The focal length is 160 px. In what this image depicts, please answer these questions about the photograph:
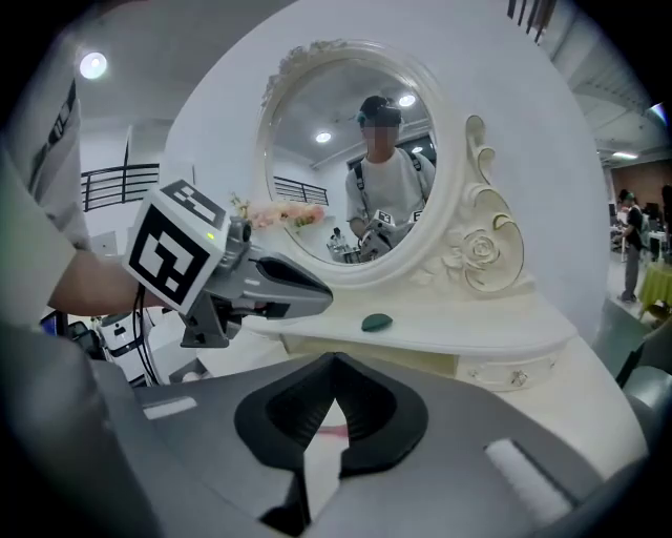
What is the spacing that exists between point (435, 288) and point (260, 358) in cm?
36.2

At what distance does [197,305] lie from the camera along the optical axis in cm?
9.9

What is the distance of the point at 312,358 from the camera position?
100 mm

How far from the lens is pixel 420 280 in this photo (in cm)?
28.8

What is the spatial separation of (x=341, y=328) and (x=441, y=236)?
24.9cm

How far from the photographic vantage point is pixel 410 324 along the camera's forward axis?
0.250 meters

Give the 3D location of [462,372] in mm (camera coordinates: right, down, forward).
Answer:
(184, 146, 172)

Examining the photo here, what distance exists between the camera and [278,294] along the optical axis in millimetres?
132

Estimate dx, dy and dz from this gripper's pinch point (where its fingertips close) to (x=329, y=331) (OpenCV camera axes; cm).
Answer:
(-0.7, 6.2, 19.2)

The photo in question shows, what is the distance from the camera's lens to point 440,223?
0.772 ft

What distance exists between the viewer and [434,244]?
25.2cm

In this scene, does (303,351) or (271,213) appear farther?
(303,351)

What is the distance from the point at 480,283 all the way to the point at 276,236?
1.413 feet

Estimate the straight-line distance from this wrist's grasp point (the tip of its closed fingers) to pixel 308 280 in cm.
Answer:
9.6

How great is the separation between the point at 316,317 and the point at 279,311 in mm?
246

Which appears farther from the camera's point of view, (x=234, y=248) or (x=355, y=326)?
(x=355, y=326)

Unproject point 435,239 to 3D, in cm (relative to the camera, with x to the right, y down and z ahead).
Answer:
(17.2, -5.9, 24.7)

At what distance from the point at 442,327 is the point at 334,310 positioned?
242 millimetres

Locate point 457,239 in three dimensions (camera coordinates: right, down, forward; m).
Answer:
(0.210, -0.058, 0.234)

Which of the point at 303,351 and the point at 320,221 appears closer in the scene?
the point at 303,351

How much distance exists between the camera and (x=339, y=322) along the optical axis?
1.064 ft

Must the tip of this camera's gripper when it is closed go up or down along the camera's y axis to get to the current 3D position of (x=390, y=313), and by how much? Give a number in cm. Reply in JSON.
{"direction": "down", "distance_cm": 3.0}

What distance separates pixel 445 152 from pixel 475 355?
1.034 feet

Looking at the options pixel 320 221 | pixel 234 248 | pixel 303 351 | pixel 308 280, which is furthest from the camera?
pixel 320 221

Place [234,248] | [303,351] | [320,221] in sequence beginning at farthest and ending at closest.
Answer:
[320,221] → [303,351] → [234,248]

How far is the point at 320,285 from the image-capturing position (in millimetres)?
191

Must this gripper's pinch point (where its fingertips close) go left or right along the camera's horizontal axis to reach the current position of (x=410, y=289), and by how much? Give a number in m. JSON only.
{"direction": "right", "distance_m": 0.156}
